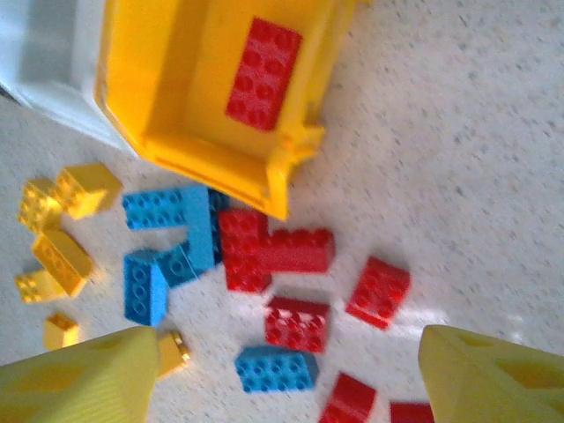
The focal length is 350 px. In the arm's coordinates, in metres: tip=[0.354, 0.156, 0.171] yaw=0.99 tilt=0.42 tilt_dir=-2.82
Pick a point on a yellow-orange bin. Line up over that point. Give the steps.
Yellow-orange bin: pixel (158, 78)
Where the gripper would land: (362, 220)
Offset right in the image ~ -0.128 m
Offset up in the image ~ 0.095 m
Image right, in the arm's axes = (cos(yaw), sin(yaw)) = (cos(0.99), sin(0.99)) = (0.549, 0.836)
Image up, in the arm's axes = (-sin(yaw), cos(yaw)) = (-0.836, 0.549)
Move = offset right * image right + offset up * image up = -0.128 * (0.549, 0.836) + 0.095 * (-0.836, 0.549) = (-0.150, -0.055) m
Target = tip + move = (0.354, 0.156) + (-0.150, -0.055) = (0.204, 0.101) m
Distance to move = sqrt((-0.150)**2 + (-0.055)**2) = 0.160 m
Lined up before the move (within 0.02 m)? 0.160 >= 0.02, so no
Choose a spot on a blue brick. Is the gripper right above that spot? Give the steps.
Blue brick: pixel (276, 367)
Where the gripper would land: (362, 220)
Offset right in the image ~ -0.061 m
Offset up in the image ~ -0.121 m
Image right, in the arm's axes = (cos(yaw), sin(yaw)) = (cos(0.99), sin(0.99)) = (0.549, 0.836)
Image up, in the arm's axes = (-sin(yaw), cos(yaw)) = (-0.836, 0.549)
Move = offset right * image right + offset up * image up = -0.061 * (0.549, 0.836) + (-0.121) * (-0.836, 0.549) = (0.068, -0.117) m
Target = tip + move = (0.354, 0.156) + (0.068, -0.117) = (0.422, 0.039) m
Distance to move = sqrt(0.068**2 + (-0.117)**2) = 0.135 m
Lined up (within 0.02 m)? 0.135 >= 0.02, so no
